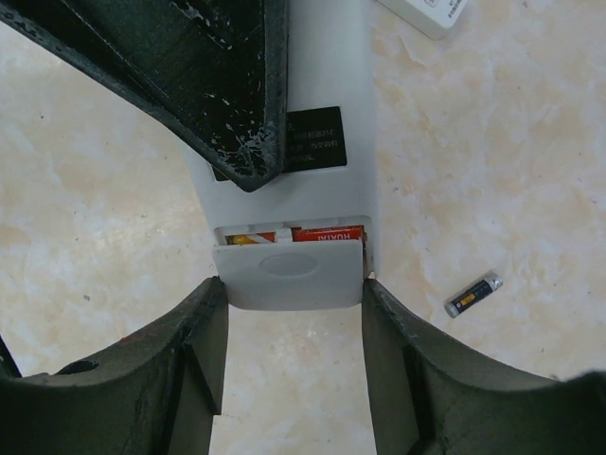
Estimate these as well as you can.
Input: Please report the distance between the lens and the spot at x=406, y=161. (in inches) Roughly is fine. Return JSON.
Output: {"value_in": 11}
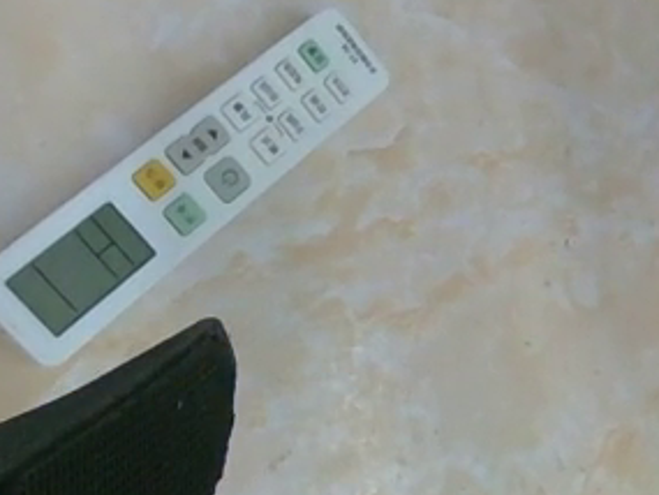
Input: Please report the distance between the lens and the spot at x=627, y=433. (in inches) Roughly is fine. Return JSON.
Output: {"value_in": 16}
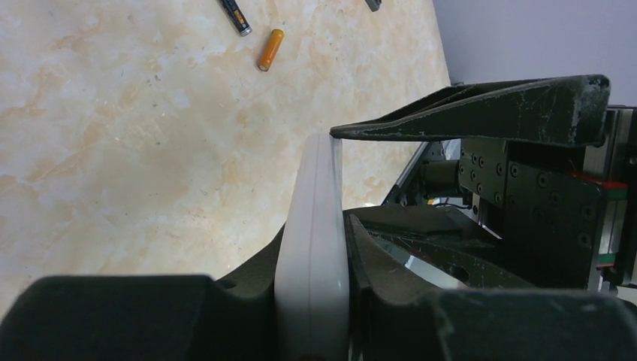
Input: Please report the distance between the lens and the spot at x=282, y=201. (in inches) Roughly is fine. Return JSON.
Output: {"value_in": 12}
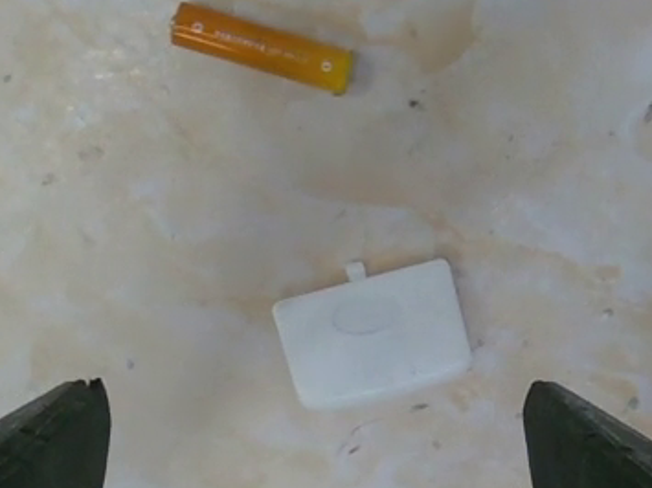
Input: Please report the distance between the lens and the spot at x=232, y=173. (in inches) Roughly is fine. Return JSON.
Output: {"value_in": 8}
